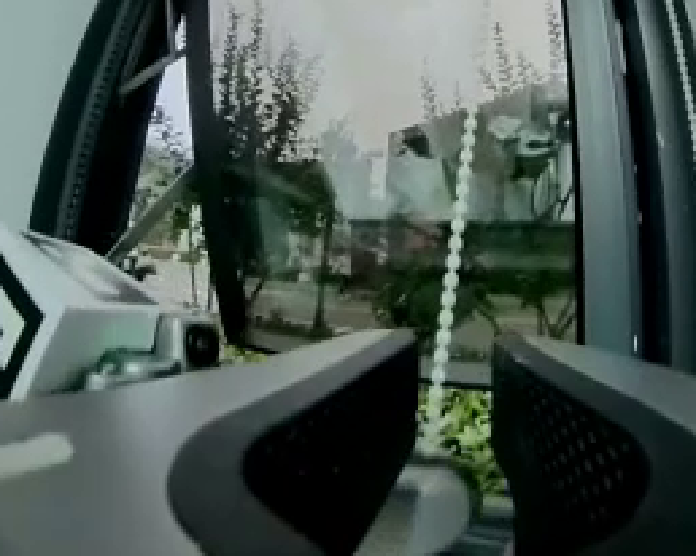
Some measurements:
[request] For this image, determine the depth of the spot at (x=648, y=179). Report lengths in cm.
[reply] The spot at (x=648, y=179) sits about 20.2 centimeters away.
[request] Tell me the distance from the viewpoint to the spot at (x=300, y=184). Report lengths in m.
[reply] Depth: 0.652 meters.
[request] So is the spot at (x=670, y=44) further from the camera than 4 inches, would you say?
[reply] yes
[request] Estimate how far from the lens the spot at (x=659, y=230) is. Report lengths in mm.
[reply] 191 millimeters from the camera.
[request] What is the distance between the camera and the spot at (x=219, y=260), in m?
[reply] I'd estimate 0.791 meters.
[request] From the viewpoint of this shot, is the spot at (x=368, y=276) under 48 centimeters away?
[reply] no
